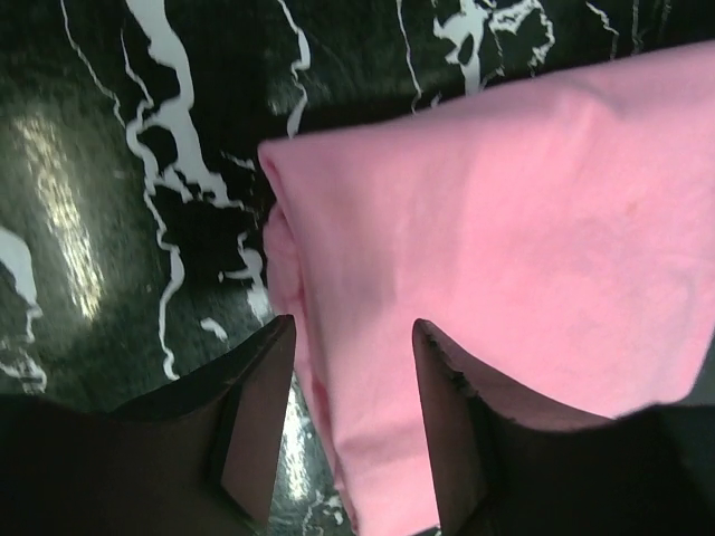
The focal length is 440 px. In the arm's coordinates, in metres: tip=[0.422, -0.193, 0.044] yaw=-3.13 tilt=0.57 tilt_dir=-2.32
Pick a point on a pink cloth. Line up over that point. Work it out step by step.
Pink cloth: at (537, 212)
Where the gripper would land: (348, 321)
Error right in the image ~ 0.077 m
Error up in the image ~ 0.031 m
Image right, in the arm's axes = (cos(yaw), sin(yaw)) = (cos(-3.13), sin(-3.13)) = (-1.000, -0.012)
Image up, in the arm's axes = (-sin(yaw), cos(yaw)) = (0.012, -1.000)
Move = error right * image right + error up * image up = 0.077 * (-1.000, -0.012) + 0.031 * (0.012, -1.000) = (-0.077, -0.032) m
Goal = tip + move = (0.422, -0.193) + (-0.077, -0.032) = (0.345, -0.225) m
Distance to move = sqrt((-0.077)**2 + (-0.032)**2) = 0.083 m
Lined up before the move (within 0.02 m)? 0.083 >= 0.02, so no
